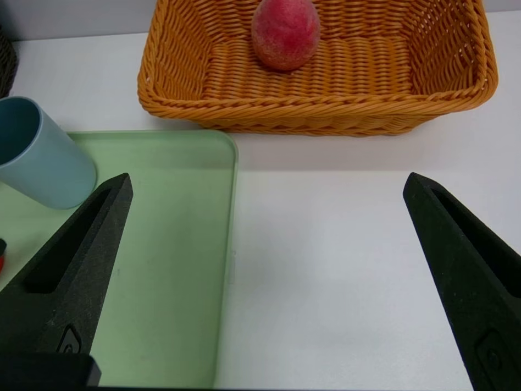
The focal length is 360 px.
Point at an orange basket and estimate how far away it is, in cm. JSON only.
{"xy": [400, 69], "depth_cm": 37.6}
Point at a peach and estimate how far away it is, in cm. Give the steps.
Pixel: (285, 32)
Edges: (251, 35), (319, 35)
Size in pixels = 319 - 251 = 68 px
True size ≈ 6.7 cm
Distance from the camera = focal length × true size / size in pixels = 360 × 6.7 / 68 = 35.5 cm
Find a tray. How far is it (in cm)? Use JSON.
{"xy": [156, 340], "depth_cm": 31.3}
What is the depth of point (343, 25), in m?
0.395
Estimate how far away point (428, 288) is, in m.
0.300
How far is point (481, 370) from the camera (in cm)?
7.7
